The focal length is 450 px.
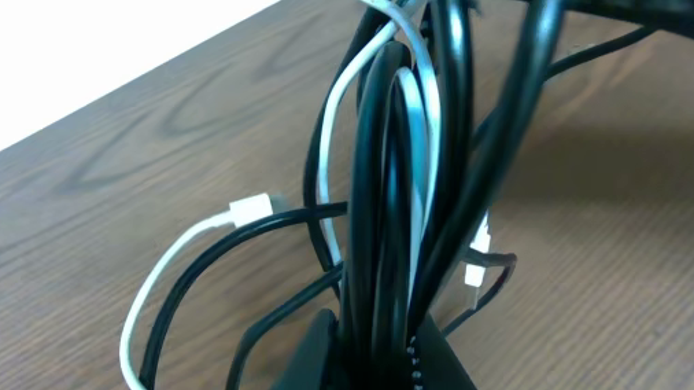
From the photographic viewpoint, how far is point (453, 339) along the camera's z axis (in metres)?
0.255

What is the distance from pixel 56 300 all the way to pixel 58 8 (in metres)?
0.251

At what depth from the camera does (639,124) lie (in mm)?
316

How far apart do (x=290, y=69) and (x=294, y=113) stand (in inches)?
2.45

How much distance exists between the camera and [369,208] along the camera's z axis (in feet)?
0.268

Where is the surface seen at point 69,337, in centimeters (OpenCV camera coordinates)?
(-18.1, 9.3, 30.5)

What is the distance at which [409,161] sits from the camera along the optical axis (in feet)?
0.272

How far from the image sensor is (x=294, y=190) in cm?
34.2

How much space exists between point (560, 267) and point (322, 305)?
0.488ft

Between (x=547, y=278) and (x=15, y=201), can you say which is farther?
(x=15, y=201)

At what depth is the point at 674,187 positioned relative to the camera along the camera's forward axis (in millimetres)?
281

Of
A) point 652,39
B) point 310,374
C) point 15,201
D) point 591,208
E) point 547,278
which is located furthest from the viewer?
point 15,201

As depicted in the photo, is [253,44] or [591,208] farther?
[253,44]

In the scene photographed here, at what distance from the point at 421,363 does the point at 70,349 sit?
304 millimetres

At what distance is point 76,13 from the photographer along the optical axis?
404mm

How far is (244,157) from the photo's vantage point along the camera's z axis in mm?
371

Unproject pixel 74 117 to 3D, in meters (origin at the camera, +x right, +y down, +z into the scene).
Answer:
(-0.265, -0.076, 0.447)

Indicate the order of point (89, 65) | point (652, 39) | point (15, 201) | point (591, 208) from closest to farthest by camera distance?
1. point (591, 208)
2. point (652, 39)
3. point (15, 201)
4. point (89, 65)

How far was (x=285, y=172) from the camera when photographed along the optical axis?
35.4cm

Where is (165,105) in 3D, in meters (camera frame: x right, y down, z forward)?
(-0.172, -0.086, 0.431)

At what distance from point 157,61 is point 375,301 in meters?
0.468

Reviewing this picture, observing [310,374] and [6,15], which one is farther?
[6,15]

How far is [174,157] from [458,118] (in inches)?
14.16
